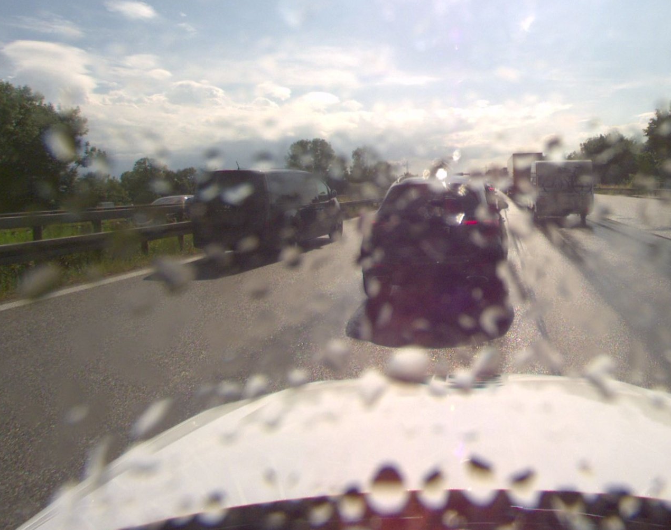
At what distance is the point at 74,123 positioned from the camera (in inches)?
1695

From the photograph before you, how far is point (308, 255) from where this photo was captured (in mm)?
11839

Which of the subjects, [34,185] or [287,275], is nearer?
[287,275]

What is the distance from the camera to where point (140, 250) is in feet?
41.2

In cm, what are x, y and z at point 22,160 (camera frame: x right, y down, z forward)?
(-2015, -732, 3934)

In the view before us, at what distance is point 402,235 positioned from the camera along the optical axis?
5999 millimetres

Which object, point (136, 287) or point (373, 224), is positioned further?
point (136, 287)

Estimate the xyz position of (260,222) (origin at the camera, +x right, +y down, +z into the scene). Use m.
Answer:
(-1.38, -0.88, 10.90)

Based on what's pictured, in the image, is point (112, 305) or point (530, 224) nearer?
point (112, 305)

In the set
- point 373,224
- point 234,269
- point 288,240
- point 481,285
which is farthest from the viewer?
point 288,240

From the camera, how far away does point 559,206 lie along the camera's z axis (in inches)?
694

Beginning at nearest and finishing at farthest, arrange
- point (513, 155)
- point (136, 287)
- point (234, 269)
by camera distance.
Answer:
1. point (136, 287)
2. point (234, 269)
3. point (513, 155)

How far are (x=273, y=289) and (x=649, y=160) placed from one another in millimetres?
59776

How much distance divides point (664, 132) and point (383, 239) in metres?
47.9

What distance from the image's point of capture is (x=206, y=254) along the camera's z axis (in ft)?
39.1

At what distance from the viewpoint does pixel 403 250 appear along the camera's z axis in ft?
19.6

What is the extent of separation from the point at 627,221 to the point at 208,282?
14859 mm

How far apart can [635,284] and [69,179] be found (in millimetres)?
42628

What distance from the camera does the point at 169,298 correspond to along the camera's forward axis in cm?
799

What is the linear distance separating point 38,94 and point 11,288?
33.4 metres

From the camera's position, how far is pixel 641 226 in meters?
14.9

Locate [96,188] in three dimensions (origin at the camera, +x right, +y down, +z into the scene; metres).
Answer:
(-33.51, -11.80, 84.33)

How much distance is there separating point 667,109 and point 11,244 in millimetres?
52041
